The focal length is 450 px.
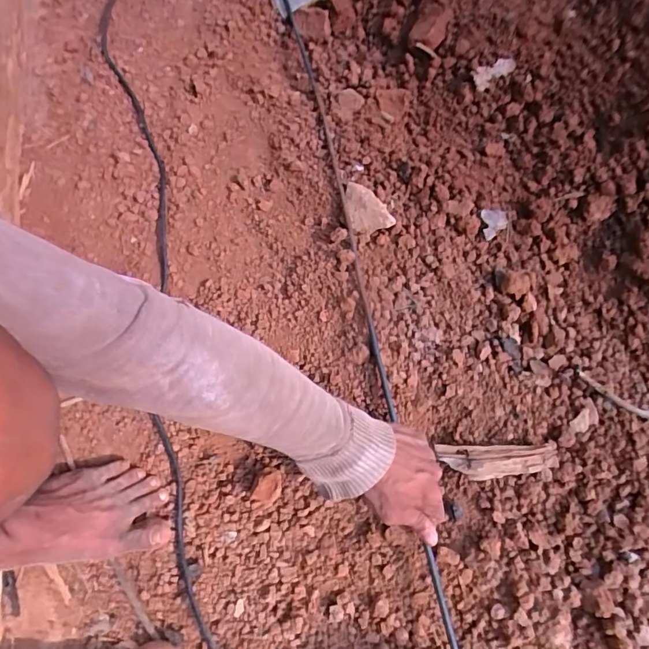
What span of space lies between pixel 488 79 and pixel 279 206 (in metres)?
0.379

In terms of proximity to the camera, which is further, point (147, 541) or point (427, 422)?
point (427, 422)

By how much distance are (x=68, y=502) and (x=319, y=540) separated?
0.275 metres

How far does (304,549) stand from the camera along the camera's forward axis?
0.505m

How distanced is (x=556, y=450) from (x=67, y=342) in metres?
0.536

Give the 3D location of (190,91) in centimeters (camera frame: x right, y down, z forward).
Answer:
(-22.1, -38.4, 74.3)

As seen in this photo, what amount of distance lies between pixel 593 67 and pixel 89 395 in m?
0.794

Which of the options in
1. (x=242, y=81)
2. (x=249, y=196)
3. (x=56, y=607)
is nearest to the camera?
(x=56, y=607)

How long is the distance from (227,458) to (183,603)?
15.6 centimetres

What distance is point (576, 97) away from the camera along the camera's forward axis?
67.0 cm

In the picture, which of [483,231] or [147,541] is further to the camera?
[483,231]

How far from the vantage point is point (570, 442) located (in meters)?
0.550

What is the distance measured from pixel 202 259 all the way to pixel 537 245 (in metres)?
0.480

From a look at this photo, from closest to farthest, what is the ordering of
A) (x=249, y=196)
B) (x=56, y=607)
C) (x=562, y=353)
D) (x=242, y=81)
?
(x=56, y=607)
(x=562, y=353)
(x=249, y=196)
(x=242, y=81)

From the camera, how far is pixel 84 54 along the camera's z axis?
771 millimetres

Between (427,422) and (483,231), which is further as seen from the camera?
(483,231)

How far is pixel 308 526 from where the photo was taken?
1.679 ft

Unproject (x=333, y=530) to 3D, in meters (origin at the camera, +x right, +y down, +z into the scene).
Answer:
(0.010, 0.234, 0.513)

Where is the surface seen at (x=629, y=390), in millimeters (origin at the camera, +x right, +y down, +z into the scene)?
(397, 85, 586)

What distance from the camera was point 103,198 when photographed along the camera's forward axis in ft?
2.205

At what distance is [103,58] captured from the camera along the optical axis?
756 millimetres

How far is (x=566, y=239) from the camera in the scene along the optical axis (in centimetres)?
64.9

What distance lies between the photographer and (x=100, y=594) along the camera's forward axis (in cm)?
48.9
